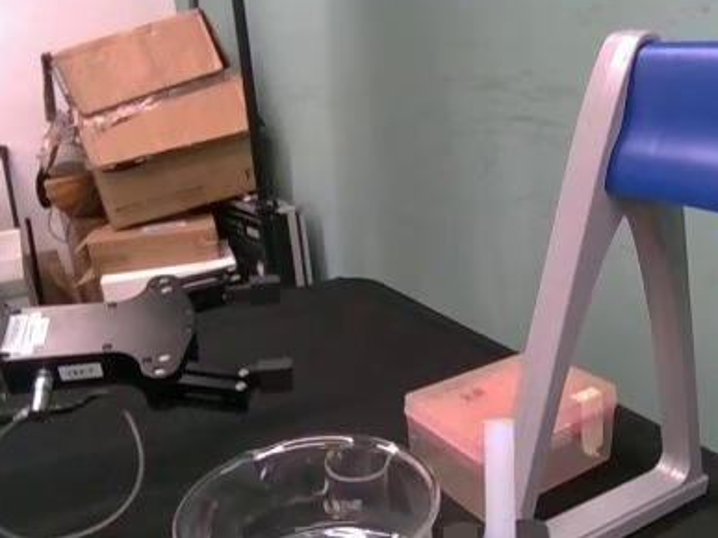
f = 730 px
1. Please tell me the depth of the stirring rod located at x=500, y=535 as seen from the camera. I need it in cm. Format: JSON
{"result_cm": 15.6}
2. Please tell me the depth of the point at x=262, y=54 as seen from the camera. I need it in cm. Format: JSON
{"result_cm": 183.4}
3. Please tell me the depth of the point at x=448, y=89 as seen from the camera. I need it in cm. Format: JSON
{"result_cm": 113.5}
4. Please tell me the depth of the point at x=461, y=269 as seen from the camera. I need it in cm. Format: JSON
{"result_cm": 121.0}
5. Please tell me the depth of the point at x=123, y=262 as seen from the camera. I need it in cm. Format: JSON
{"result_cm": 175.8}
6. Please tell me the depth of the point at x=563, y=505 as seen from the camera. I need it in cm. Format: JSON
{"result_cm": 43.3}
